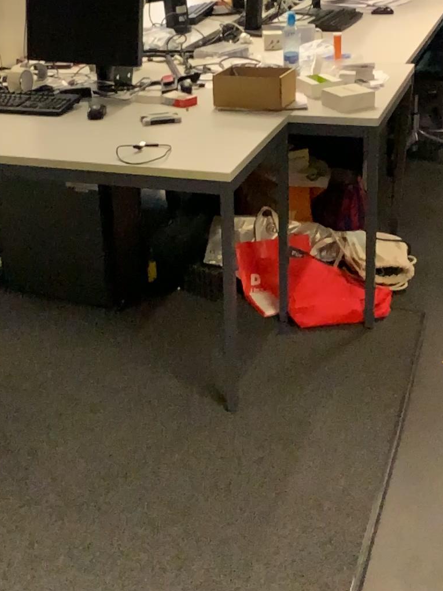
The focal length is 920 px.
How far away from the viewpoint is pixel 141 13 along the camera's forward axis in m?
4.05

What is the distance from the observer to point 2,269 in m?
3.48

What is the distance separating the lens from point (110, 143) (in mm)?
2630

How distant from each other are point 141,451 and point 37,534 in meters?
0.39

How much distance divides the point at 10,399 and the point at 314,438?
2.96 feet

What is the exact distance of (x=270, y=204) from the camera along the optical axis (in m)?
3.05

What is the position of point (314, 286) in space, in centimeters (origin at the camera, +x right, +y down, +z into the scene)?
(32, -3, 322)

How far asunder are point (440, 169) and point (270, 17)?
1.14 m

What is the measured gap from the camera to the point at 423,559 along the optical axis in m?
2.14

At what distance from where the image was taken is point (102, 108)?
2937 millimetres

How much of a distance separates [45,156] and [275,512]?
1.13m

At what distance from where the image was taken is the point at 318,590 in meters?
2.06

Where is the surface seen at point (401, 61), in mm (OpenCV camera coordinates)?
(705, -915, 3552)

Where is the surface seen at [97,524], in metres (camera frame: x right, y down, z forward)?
(-0.29, 0.54, 2.27)

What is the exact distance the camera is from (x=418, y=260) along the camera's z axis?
3.58 meters

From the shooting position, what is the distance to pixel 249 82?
117 inches
